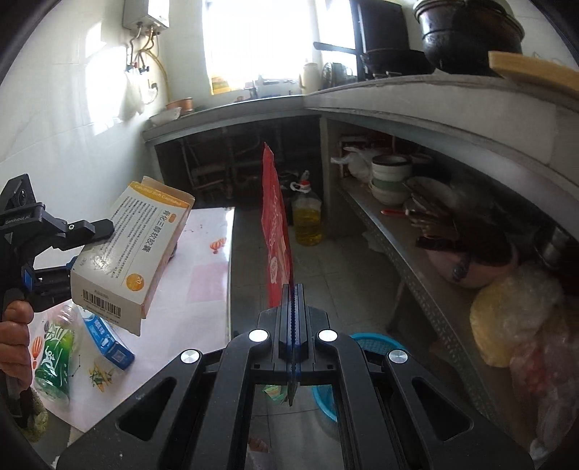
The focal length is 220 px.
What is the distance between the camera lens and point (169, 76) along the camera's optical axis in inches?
46.42

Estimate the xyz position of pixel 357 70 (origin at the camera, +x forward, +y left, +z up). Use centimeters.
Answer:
(83.1, -31.4, 85.1)

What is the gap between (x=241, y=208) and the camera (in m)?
1.68

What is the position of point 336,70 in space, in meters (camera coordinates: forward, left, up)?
(1.182, -0.290, 1.183)

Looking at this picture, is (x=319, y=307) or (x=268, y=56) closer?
(x=319, y=307)

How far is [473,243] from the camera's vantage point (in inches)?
14.12

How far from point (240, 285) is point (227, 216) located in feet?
1.79

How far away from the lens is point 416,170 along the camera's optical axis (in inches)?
33.18

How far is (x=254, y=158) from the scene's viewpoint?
4.912ft

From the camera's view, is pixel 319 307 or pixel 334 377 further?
pixel 319 307

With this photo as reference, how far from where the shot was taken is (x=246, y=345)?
0.07 meters

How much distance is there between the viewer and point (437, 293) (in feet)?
1.36

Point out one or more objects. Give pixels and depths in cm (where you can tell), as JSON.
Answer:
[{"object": "concrete counter", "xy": [398, 105], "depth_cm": 28.6}, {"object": "green bottle", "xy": [56, 358]}, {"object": "oil jug", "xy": [307, 217], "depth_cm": 116.6}, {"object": "flat red pouch", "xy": [277, 231]}]

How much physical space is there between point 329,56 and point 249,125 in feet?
2.75

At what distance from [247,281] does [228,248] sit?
634 mm

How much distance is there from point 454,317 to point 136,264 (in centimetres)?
52.5

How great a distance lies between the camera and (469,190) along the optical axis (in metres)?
0.50
